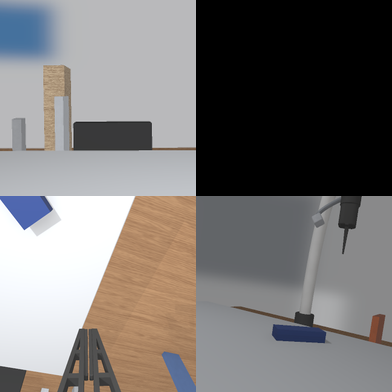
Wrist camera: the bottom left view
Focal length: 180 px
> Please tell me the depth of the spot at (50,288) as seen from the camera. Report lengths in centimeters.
41.3
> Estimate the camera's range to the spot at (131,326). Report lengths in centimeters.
161.1
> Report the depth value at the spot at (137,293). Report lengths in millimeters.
1423
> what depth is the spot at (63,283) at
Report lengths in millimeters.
407
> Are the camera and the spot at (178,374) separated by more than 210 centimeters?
no
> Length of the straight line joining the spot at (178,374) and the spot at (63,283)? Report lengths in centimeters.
163.5
